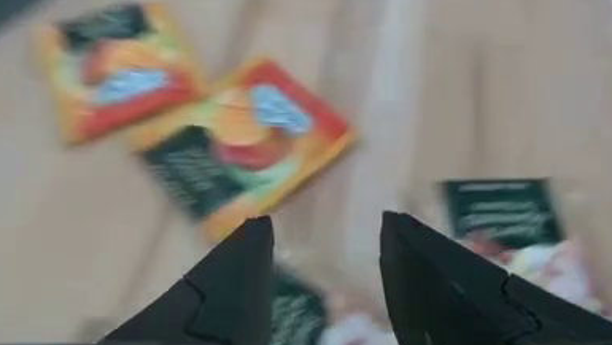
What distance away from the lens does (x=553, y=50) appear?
0.826 feet

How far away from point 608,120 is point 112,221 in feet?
0.70

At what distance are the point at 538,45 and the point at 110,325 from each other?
0.23 meters

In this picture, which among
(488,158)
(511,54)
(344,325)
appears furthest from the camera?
(511,54)

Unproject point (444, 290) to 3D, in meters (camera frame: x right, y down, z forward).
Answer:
(0.020, 0.017, 0.077)

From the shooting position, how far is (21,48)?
9.51 inches

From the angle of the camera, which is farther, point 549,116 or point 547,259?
point 549,116

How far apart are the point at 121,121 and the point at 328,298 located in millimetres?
116

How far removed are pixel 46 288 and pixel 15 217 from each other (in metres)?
0.04

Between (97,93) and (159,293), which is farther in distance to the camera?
(97,93)

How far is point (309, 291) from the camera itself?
170 millimetres

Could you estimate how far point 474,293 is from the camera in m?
0.07

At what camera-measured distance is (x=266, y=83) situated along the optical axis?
22.9cm

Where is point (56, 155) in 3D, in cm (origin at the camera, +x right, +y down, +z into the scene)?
(-10.5, -0.7, 20.9)

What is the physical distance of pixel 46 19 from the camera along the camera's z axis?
9.95 inches

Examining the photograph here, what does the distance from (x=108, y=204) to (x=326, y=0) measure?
15.1 centimetres

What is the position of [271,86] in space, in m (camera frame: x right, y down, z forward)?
(-0.016, -0.039, 0.228)

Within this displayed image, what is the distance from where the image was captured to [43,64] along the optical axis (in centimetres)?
23.5

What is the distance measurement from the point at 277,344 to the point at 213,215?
2.26 inches

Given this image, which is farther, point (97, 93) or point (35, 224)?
point (97, 93)

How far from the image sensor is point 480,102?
23.2 cm

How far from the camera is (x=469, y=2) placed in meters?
0.27

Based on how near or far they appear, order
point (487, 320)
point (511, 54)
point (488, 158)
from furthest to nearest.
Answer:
point (511, 54) → point (488, 158) → point (487, 320)
